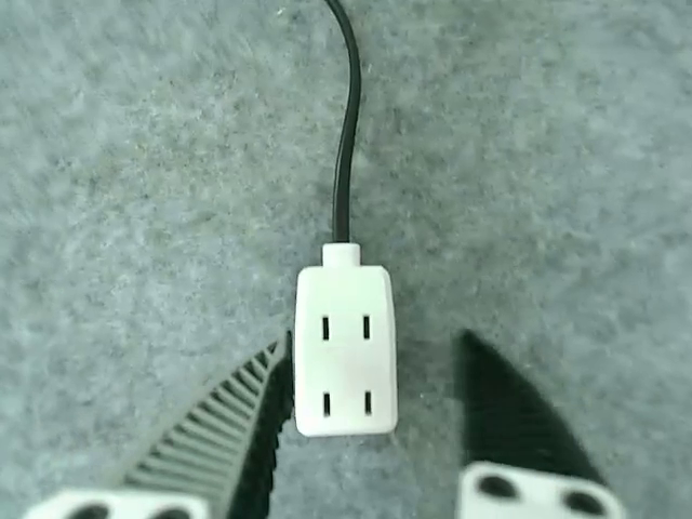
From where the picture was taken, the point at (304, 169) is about 6.4 inches away.
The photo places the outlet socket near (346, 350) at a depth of 5.5 inches.
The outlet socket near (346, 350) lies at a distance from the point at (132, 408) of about 2.9 inches.
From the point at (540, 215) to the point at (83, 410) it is 6.4 inches.
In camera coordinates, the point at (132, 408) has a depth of 6.2 inches.
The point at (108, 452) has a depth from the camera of 6.1 inches.
